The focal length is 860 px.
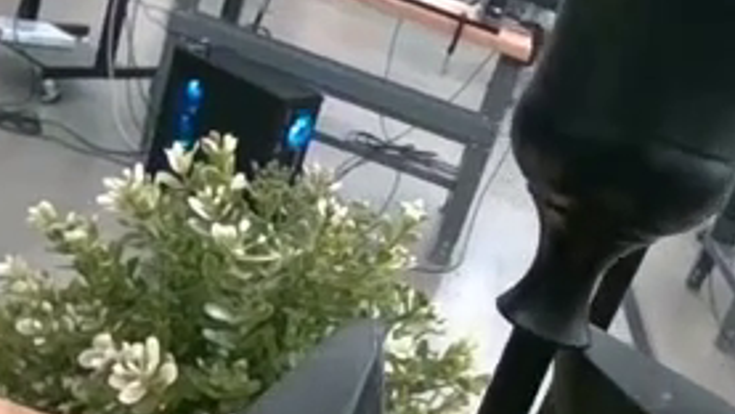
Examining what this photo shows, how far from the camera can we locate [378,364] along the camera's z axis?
92 millimetres

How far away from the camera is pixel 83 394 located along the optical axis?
0.821 feet

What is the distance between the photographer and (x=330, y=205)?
30.8 centimetres

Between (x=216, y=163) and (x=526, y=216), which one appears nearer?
(x=216, y=163)

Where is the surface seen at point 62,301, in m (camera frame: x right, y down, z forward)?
(-0.097, 0.030, 0.278)

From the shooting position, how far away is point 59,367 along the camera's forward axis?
261mm

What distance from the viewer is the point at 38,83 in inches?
133.94

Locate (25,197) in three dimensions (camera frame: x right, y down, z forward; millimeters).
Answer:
(-984, -27, 2516)

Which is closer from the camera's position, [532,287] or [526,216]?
[532,287]

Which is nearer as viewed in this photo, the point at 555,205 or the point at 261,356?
the point at 555,205

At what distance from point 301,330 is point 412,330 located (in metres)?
0.041

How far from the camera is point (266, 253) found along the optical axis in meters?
0.264

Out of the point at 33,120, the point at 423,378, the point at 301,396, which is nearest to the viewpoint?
the point at 301,396

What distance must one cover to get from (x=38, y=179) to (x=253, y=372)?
2.587m

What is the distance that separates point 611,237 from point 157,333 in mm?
200

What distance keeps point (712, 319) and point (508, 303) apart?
3.595 m

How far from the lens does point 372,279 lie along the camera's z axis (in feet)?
0.969

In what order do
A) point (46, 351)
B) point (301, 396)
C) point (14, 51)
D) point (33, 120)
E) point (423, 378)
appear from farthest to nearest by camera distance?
point (14, 51) > point (33, 120) > point (423, 378) > point (46, 351) > point (301, 396)

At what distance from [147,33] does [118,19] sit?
153mm

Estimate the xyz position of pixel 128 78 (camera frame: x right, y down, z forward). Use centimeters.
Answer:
(-96.0, -52.0, 351.0)

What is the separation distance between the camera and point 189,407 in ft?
0.864

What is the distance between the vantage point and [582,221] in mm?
90

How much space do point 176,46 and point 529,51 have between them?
3.728 feet
